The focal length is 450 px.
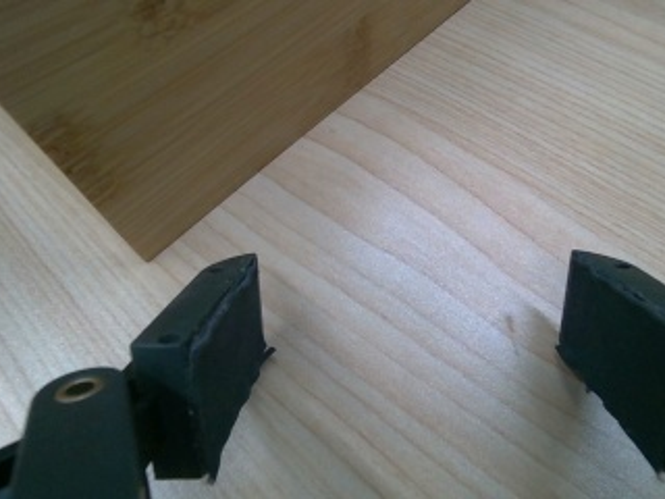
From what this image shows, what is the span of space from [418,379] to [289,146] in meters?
0.076

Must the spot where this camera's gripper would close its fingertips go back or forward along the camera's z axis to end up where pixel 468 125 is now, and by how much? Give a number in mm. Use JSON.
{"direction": "forward", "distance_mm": 23}

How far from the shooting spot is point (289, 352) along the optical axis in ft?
0.341

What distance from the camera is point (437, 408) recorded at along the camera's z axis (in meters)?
0.095

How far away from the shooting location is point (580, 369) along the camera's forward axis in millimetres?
85

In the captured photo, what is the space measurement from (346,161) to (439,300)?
0.163 feet

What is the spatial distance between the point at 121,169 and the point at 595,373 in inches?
3.95

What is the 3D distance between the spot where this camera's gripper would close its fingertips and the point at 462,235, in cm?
2.0

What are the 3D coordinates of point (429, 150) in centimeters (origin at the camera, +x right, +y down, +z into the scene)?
(2.9, -2.9, 13.1)

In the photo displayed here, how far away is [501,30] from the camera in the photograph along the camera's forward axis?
15.6 centimetres

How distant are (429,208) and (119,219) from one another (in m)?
0.075

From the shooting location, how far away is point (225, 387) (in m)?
0.073

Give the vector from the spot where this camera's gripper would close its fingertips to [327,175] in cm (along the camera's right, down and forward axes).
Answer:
(-2.0, -2.9, 1.8)

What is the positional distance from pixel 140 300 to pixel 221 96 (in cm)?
5.2

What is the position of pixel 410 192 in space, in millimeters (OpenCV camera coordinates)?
(22, -16, 123)

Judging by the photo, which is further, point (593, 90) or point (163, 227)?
point (593, 90)

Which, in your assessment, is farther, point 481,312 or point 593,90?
point 593,90

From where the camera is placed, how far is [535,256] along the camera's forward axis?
110mm

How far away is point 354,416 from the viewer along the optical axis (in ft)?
0.313

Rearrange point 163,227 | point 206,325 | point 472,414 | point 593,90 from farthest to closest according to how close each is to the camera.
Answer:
point 593,90
point 163,227
point 472,414
point 206,325

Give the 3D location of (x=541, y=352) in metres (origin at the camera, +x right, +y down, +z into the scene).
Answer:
(0.047, 0.023, 0.098)

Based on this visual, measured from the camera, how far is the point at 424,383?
9.7 centimetres

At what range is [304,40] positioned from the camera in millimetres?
115

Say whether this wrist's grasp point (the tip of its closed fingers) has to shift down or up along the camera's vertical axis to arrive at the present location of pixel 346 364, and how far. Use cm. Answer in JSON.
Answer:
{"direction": "down", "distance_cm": 1.7}

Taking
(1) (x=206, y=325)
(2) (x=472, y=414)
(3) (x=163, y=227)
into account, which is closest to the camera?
(1) (x=206, y=325)
